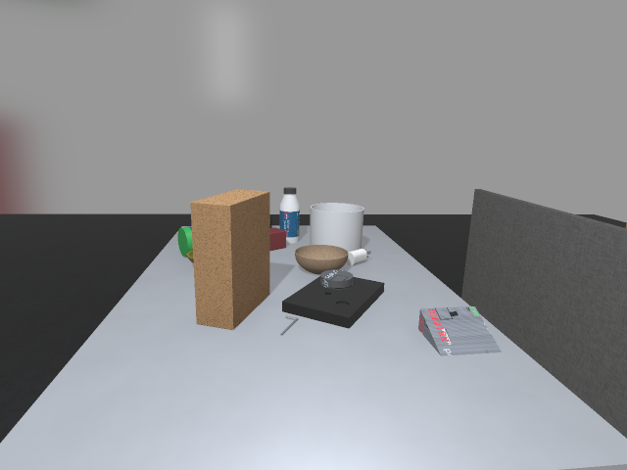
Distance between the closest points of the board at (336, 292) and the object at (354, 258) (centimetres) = 9.7
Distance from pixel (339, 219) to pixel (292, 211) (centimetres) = 14.9
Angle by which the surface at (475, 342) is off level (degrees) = 24
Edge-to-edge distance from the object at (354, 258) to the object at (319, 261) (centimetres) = 1.5
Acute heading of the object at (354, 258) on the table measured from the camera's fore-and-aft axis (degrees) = 46
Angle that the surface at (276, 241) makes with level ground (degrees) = 90
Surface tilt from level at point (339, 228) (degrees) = 89
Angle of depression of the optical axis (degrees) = 14
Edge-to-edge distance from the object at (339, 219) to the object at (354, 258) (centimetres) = 2.8
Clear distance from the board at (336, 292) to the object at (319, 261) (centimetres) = 0.9
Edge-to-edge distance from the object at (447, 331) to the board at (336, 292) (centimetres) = 8.3
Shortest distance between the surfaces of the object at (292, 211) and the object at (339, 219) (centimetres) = 4.6
